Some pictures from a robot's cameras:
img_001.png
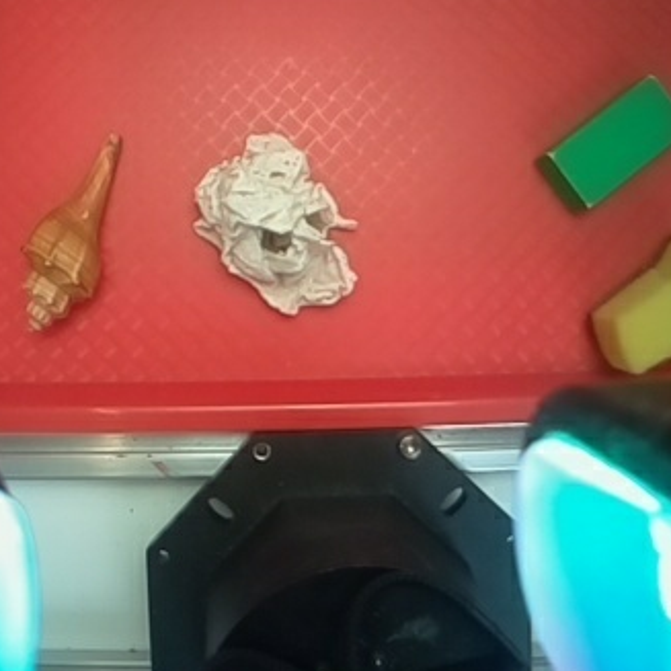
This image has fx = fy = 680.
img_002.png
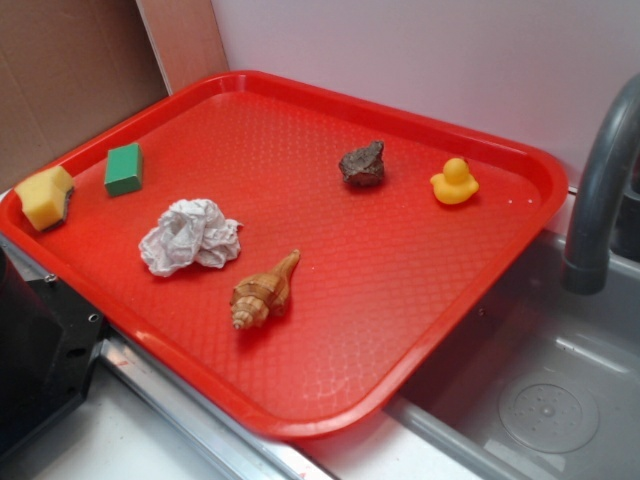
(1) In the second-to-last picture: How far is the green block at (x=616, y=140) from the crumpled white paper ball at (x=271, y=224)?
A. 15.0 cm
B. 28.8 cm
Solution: A. 15.0 cm
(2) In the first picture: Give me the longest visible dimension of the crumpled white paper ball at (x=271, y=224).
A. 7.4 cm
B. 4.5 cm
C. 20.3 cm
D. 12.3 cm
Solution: A. 7.4 cm
